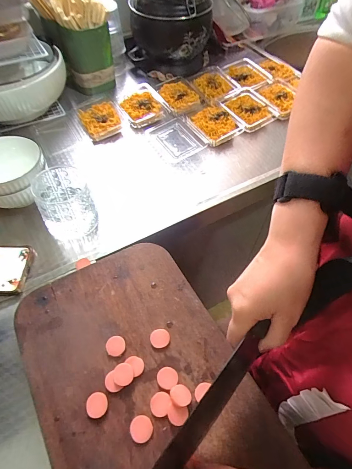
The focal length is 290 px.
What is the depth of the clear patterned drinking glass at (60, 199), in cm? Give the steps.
Edge pixels: (50, 167), (79, 239)
Real size ≈ 11.9 cm
Size in pixels = √((79 - 50)² + (239 - 167)²) = 78 px
Distance from the camera = focal length × real size / size in pixels = 290 × 11.9 / 78 = 44.2 cm
